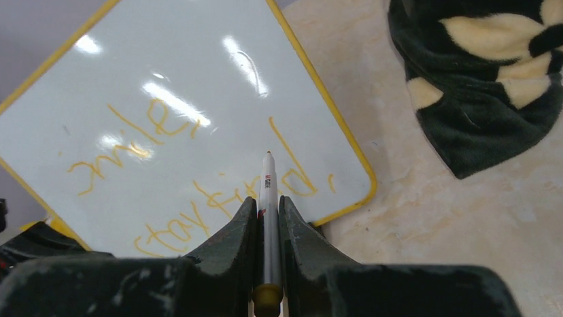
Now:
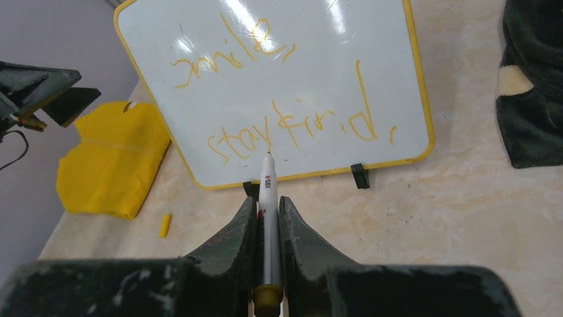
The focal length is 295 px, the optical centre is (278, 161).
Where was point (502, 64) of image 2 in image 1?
[407, 79]
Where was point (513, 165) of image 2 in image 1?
[457, 176]
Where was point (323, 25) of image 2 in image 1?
[222, 90]
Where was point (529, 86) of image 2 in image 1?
[439, 94]
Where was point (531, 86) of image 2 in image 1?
[441, 93]
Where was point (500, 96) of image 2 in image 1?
[418, 110]
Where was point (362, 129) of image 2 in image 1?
[299, 185]
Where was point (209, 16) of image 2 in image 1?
[93, 110]
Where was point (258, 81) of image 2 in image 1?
[170, 165]
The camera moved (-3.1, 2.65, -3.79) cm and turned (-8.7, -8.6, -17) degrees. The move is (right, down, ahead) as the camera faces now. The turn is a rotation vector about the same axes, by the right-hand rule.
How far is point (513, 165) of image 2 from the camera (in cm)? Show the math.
Match in image 1: (457, 176)
Lens distortion: small
Corrected for the turn = (457, 176) rotated by (8.7, 8.6, 17) degrees = (514, 195)
Shift in y = 195 - 165 = 30 px
Pixels from centre = 195 - 161 = 34 px
Depth = (focal length * move down - pixels from centre * move ahead) / shift = (295 * 2.65 - 34 * (-3.79)) / 30 = (781.75 - (-128.86)) / 30 = 910.61 / 30 = 30.4 cm
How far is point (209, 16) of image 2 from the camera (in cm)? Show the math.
Match in image 1: (93, 110)
Lens distortion: small
Corrected for the turn = (93, 110) rotated by (8.7, 8.6, 17) degrees = (170, 23)
Shift in x = 170 - 209 = -39 px
Pixels from centre = 170 - 278 = -108 px
Depth = (focal length * move right - pixels from centre * move ahead) / shift = (295 * (-3.1) - (-108) * (-3.79)) / (-39) = (-914.5 - 409.32) / (-39) = -1323.82 / (-39) = 33.9 cm
